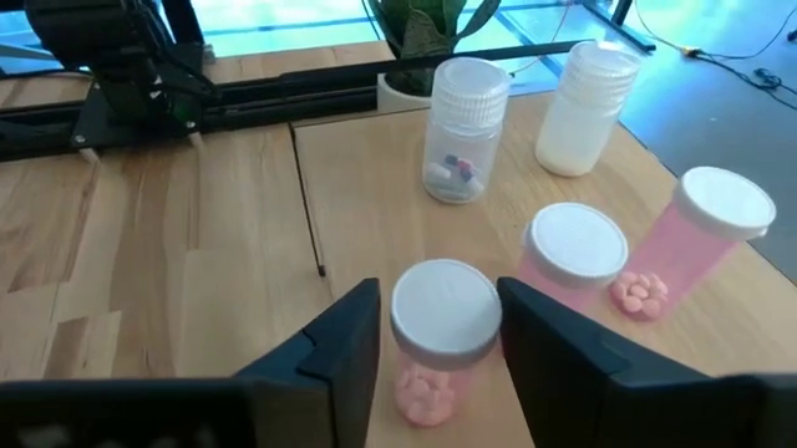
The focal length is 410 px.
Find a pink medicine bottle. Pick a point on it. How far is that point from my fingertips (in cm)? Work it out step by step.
Where the fingertips would meet: at (445, 294), depth ≈ 10.9 cm
Pink medicine bottle: at (717, 215), depth ≈ 11.8 cm
Ahead = object depth - fingertip depth = 11.8 - 10.9 = 0.9 cm
Right of the fingertips ≈ 8.2 cm
Down from the fingertips ≈ -2.1 cm
Distance = sqrt(ahead^2 + right^2 + down^2) = sqrt(0.9^2 + 8.2^2 + (-2.1)^2) = 8.5 cm
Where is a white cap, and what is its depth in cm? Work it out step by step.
Location: (446, 305)
Edges: (391, 314), (501, 314)
Apparent size = 501 - 391 = 110 px
Actual size ≈ 2.5 cm
Distance = focal length * actual size / apparent size = 410 * 2.5 / 110 = 9.3 cm
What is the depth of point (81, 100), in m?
0.467
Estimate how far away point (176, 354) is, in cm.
29.6
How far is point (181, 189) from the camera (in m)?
0.406
